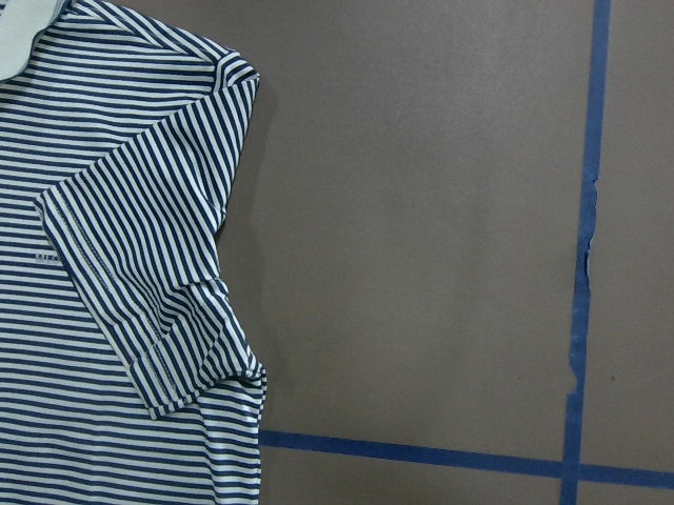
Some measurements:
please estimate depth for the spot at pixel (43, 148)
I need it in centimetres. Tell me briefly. Looking through the camera, the spot at pixel (43, 148) is about 32.0cm away.
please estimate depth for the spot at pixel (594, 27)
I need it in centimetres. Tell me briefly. Looking through the camera, the spot at pixel (594, 27) is about 30.7cm away.
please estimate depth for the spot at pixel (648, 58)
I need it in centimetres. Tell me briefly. Looking through the camera, the spot at pixel (648, 58) is about 30.4cm away.
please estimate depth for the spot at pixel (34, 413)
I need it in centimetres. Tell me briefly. Looking through the camera, the spot at pixel (34, 413) is about 30.4cm away.
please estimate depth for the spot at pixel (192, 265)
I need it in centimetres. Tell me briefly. Looking through the camera, the spot at pixel (192, 265) is about 29.3cm away.
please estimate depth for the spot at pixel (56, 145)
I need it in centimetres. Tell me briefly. Looking through the camera, the spot at pixel (56, 145) is about 32.0cm away.
